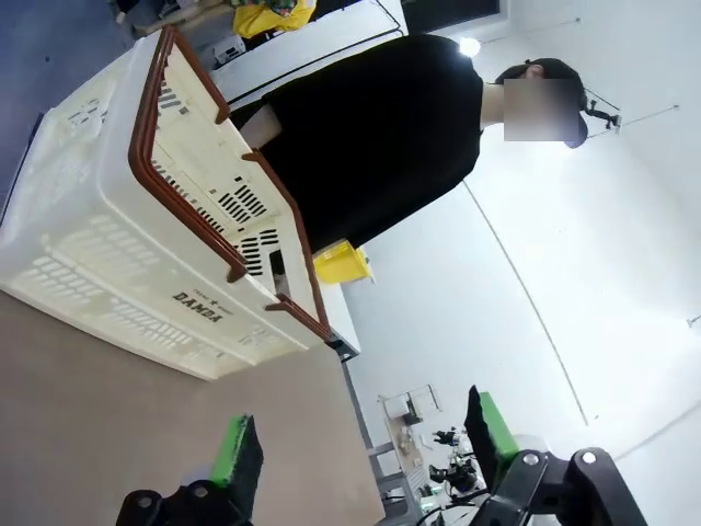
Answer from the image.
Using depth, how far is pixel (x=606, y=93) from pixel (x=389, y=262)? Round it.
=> 328 centimeters
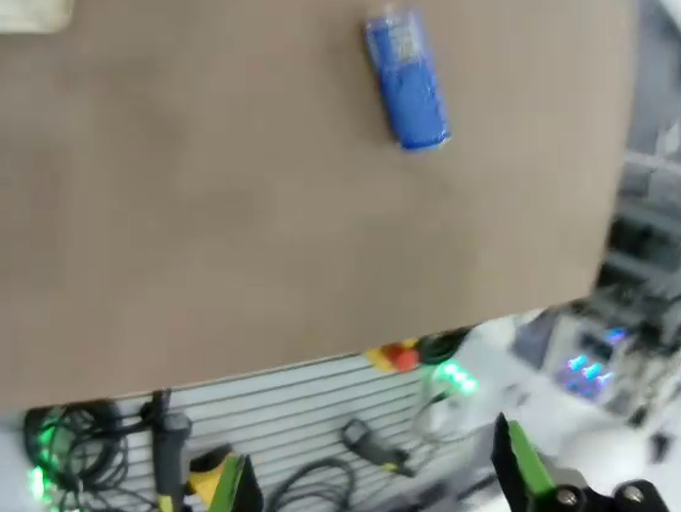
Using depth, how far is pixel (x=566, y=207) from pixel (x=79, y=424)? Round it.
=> 80 centimeters
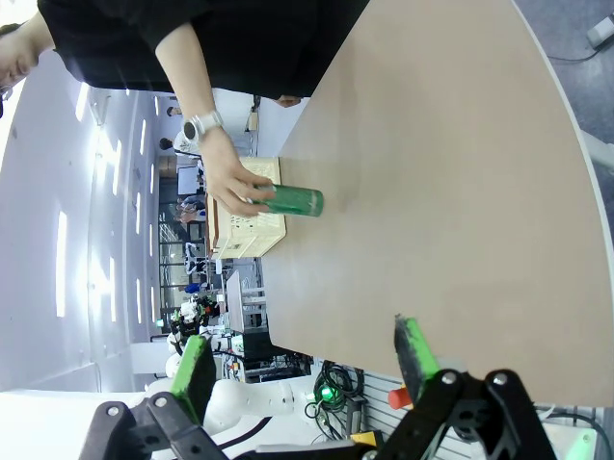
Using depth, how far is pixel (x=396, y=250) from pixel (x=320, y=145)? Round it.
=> 35 centimeters
